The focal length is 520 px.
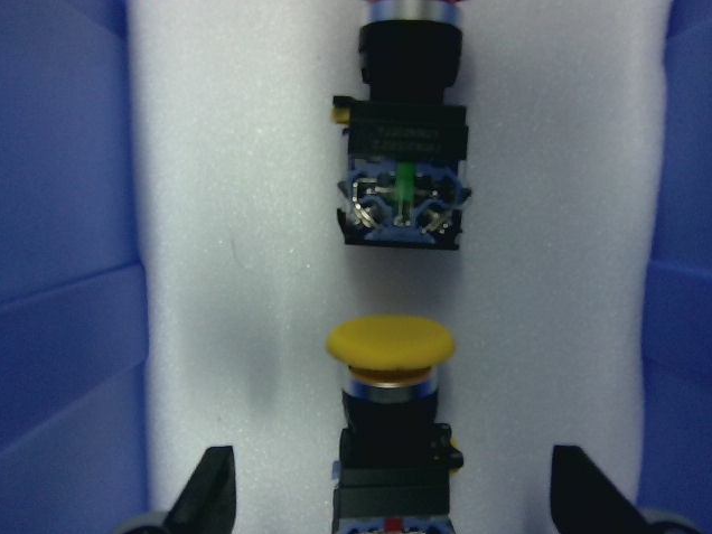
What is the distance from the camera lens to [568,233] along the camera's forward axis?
0.574 feet

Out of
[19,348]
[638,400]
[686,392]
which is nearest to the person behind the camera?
[19,348]

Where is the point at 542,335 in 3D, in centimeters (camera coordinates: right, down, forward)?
(6.4, 2.4, 17.9)

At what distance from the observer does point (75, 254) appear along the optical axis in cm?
13.9

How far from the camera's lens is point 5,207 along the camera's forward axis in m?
0.113

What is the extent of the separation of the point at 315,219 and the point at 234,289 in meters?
0.036

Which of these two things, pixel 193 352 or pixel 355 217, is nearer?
pixel 355 217

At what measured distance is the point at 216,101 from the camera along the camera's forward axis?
16.9 centimetres

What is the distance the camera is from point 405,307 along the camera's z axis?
0.178 metres

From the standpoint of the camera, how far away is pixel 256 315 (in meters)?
0.178

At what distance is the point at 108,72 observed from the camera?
156 mm

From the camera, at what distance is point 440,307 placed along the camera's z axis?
17.8 cm

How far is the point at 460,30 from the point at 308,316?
10.0 centimetres

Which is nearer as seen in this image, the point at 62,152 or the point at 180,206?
the point at 62,152

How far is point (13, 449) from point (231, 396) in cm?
7.5

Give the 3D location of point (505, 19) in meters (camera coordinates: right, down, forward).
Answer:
(0.048, -0.079, 0.167)

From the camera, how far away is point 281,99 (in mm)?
169

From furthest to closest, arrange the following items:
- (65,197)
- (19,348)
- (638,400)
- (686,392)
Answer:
(638,400)
(686,392)
(65,197)
(19,348)

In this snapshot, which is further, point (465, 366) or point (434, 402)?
point (465, 366)

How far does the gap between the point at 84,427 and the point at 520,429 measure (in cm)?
13.9

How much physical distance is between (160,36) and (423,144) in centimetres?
9.4

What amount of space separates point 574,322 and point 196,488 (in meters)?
0.131

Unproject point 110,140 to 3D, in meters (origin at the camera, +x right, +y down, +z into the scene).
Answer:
(-0.074, -0.038, 0.157)
